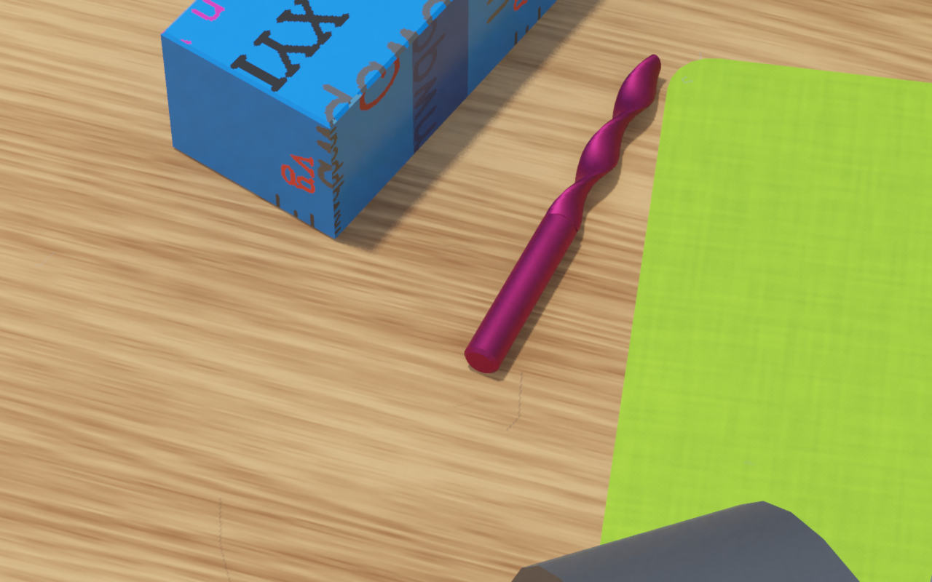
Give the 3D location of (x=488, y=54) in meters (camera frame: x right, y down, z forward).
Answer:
(0.005, -0.056, 0.753)

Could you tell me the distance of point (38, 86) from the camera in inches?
29.78

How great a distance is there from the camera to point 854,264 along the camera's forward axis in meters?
0.725

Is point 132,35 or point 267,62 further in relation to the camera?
point 132,35

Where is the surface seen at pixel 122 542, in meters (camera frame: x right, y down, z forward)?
(-0.073, 0.054, 0.680)

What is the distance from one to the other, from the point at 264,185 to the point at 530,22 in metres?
0.081

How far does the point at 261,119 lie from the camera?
71.2 centimetres

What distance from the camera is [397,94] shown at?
28.31 inches

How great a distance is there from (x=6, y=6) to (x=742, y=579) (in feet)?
1.643

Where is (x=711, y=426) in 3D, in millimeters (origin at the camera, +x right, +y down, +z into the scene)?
(54, 30, 698)

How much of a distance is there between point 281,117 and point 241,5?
0.030m

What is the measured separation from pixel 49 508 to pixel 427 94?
13.1 cm

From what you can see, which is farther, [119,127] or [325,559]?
[119,127]

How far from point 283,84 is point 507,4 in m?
0.071

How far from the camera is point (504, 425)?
69.8 cm

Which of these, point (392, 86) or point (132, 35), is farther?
point (132, 35)

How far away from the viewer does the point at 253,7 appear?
0.717m

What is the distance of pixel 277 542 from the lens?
2.232 ft

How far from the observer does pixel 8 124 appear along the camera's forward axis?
749mm

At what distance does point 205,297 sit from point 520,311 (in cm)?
7.2

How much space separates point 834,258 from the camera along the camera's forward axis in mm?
726
